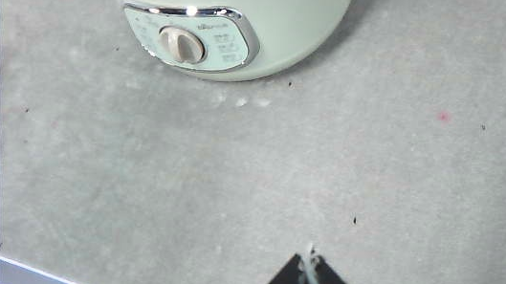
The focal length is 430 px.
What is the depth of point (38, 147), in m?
0.460
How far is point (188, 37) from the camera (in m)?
0.365
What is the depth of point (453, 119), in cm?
40.9
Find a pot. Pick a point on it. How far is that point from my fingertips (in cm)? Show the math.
Where the fingertips would meet: pixel (310, 263), depth ~ 13.4 cm
Pot: pixel (275, 24), depth ~ 37.8 cm
Ahead = object depth - fingertip depth = 37.8 - 13.4 = 24.4 cm
Right of the fingertips ~ -3.0 cm
Down from the fingertips ~ -16.2 cm
Distance = sqrt(ahead**2 + right**2 + down**2) = sqrt(24.4**2 + (-3.0)**2 + (-16.2)**2) = 29.4 cm
